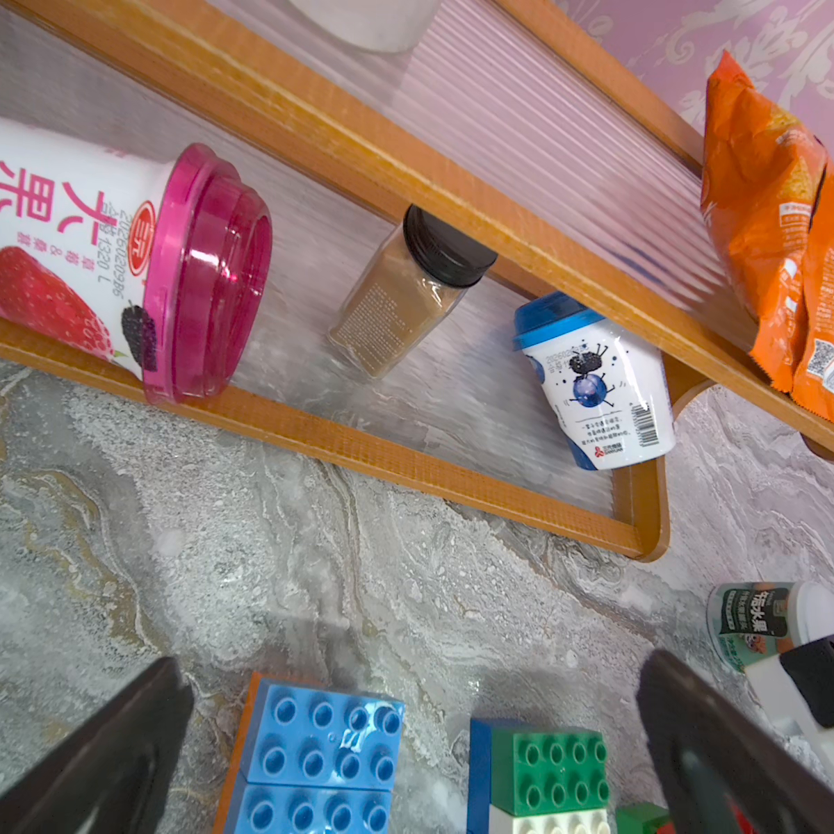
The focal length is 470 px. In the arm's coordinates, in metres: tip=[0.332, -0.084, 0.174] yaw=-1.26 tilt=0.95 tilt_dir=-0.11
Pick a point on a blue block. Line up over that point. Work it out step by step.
Blue block: pixel (317, 758)
Where the gripper would land: (249, 633)
Error right in the picture ≈ 0.023 m
Error up in the picture ≈ -0.042 m
Picture right, in the arm's axes = (cos(yaw), sin(yaw)) = (cos(-1.26), sin(-1.26)) = (0.306, -0.952)
Picture up, in the arm's axes = (-sin(yaw), cos(yaw)) = (0.952, 0.306)
Move = error right · picture right + error up · picture up = 0.023 · (0.306, -0.952) + (-0.042) · (0.952, 0.306) = (-0.033, -0.035) m
Goal = tip + move = (0.332, -0.084) + (-0.033, -0.035) = (0.299, -0.119) m
Distance to move = √((-0.033)² + (-0.035)²) = 0.048 m
Already lined up (within 0.02 m)? 0.048 ≥ 0.02, so no
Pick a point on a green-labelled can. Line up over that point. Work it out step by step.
Green-labelled can: pixel (765, 621)
Where the gripper would land: (249, 633)
Error right in the picture ≈ 0.366 m
Error up in the picture ≈ 0.000 m
Picture right, in the arm's axes = (cos(yaw), sin(yaw)) = (cos(-1.26), sin(-1.26)) = (0.306, -0.952)
Picture up, in the arm's axes = (-sin(yaw), cos(yaw)) = (0.952, 0.306)
Move = error right · picture right + error up · picture up = 0.366 · (0.306, -0.952) + 0.000 · (0.952, 0.306) = (0.112, -0.348) m
Goal = tip + move = (0.332, -0.084) + (0.112, -0.348) = (0.444, -0.432) m
Distance to move = √(0.112² + (-0.348)²) = 0.366 m
Already lined up (within 0.02 m)? 0.366 ≥ 0.02, so no
